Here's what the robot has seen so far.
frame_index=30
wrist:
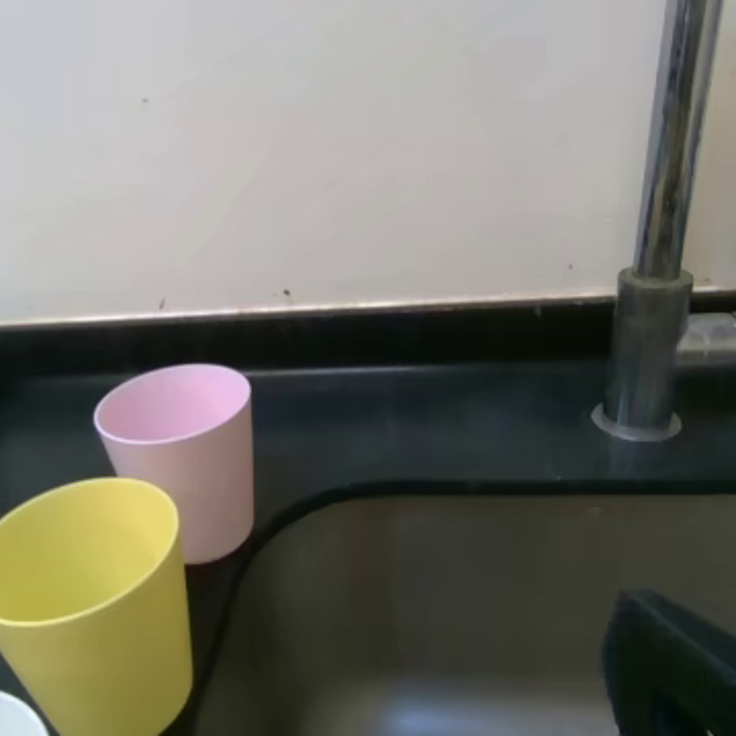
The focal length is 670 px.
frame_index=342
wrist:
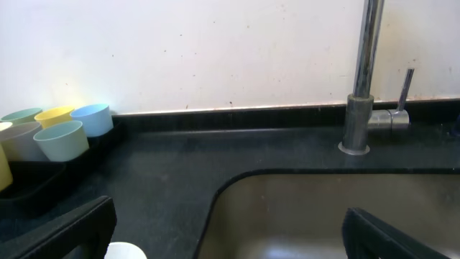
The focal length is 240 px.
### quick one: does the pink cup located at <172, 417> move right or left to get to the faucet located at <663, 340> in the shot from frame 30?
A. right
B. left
A. right

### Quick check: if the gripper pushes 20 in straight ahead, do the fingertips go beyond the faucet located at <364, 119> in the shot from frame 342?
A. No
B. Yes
B. Yes

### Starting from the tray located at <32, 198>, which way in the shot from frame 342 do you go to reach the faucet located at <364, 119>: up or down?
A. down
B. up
B. up

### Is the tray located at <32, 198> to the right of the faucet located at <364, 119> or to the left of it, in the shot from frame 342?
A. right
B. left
B. left

